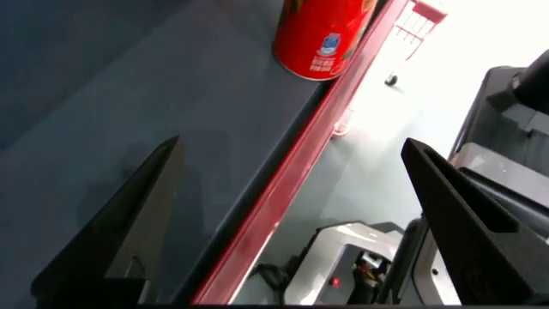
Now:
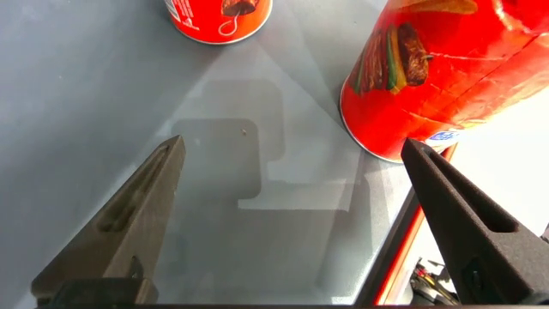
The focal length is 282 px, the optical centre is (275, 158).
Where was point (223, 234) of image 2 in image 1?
[198, 101]
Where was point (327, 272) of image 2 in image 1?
[269, 124]
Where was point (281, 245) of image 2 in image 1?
[239, 108]
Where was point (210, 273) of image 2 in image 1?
[188, 122]
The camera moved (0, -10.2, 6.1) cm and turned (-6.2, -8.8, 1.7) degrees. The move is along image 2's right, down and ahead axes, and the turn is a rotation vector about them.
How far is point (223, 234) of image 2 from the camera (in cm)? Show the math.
Match in image 1: (198, 101)
Lens distortion: small
With the camera's turn undone = (198, 101) rotated by (6.2, 8.8, -1.7) degrees = (240, 72)
Disparity in y = 72 − 234 = -162 px
Pixels from centre = 72 − 158 = -86 px
Depth = (focal length × move down − pixels from centre × move ahead) ÷ disparity = (282 × (-10.2) − (-86) × 6.1) ÷ (-162) = (-2876.4 − (-524.6)) ÷ (-162) = -2351.8 ÷ (-162) = 14.5 cm
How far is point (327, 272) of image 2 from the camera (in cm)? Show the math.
Match in image 1: (269, 124)
Lens distortion: small
With the camera's turn undone = (269, 124) rotated by (6.2, 8.8, -1.7) degrees = (311, 92)
Disparity in y = 92 − 272 = -180 px
Pixels from centre = 92 − 158 = -66 px
Depth = (focal length × move down − pixels from centre × move ahead) ÷ disparity = (282 × (-10.2) − (-66) × 6.1) ÷ (-180) = (-2876.4 − (-402.6)) ÷ (-180) = -2473.8 ÷ (-180) = 13.7 cm
